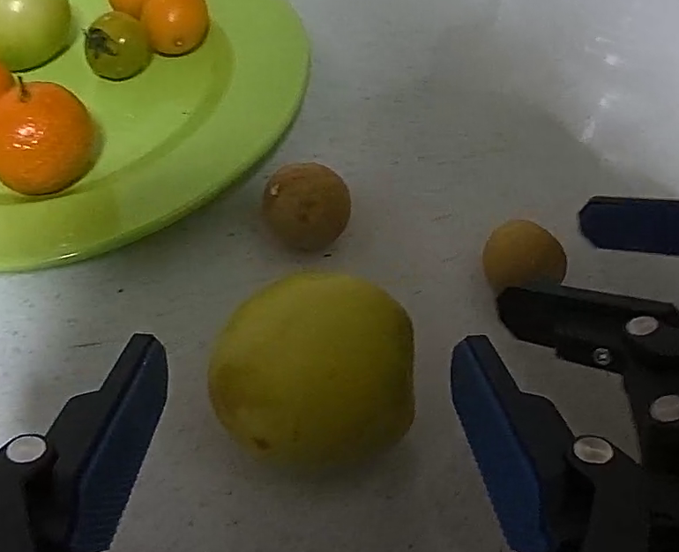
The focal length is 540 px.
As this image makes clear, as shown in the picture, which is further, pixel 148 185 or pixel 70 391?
pixel 148 185

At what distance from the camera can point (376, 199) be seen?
7.84 inches

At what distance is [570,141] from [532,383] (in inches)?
5.08

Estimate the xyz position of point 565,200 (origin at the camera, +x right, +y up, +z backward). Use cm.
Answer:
(9.5, 2.9, -21.1)

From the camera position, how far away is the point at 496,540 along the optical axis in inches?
5.34

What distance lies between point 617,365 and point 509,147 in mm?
135

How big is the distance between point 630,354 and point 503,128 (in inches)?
5.89

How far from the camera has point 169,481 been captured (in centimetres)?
13.5

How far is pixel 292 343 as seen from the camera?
0.114 metres

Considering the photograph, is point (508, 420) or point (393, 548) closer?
point (508, 420)

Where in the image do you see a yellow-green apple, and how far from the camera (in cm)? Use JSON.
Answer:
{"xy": [313, 369], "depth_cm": 11.2}

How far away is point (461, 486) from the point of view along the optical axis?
0.144 meters

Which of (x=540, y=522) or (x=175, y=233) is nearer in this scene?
(x=540, y=522)

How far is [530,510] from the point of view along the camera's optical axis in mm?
73

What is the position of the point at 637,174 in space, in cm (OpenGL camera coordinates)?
(14.3, 4.4, -22.9)

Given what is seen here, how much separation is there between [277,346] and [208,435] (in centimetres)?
4.8

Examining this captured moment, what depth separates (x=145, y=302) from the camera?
164 mm

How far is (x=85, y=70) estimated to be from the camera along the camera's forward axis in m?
0.216
